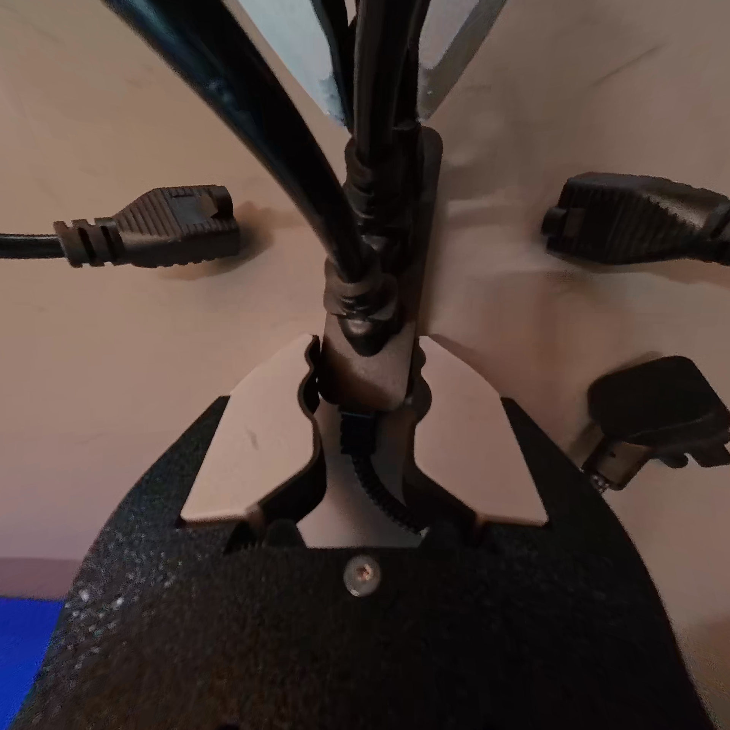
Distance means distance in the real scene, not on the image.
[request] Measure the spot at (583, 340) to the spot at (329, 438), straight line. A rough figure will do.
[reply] 13 cm
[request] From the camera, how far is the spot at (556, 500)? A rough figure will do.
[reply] 6 cm
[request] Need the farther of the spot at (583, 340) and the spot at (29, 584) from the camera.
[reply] the spot at (29, 584)
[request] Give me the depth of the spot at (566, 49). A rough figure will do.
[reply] 14 cm
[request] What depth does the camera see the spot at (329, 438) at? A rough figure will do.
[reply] 15 cm
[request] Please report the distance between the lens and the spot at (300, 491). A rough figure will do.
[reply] 7 cm
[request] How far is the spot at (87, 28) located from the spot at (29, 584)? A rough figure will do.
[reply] 31 cm
